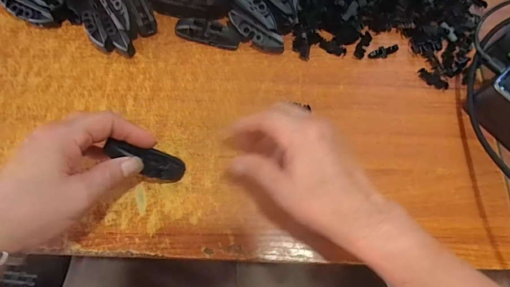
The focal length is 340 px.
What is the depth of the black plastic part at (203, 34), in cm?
37.7
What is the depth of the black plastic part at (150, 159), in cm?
30.2
